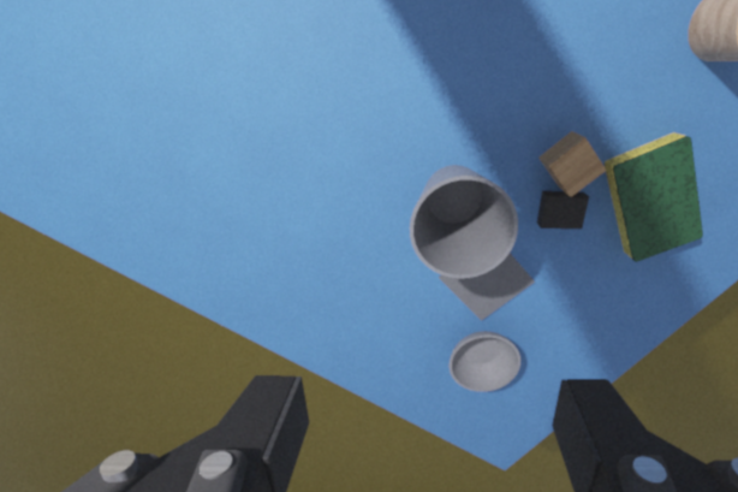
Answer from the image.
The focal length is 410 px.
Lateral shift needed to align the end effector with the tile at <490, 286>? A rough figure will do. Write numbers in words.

right: seven centimetres

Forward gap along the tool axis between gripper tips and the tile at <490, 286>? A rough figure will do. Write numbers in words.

thirty-three centimetres

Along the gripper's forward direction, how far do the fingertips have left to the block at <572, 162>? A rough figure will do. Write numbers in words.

thirty centimetres

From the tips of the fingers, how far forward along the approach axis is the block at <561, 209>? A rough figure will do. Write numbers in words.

thirty-two centimetres

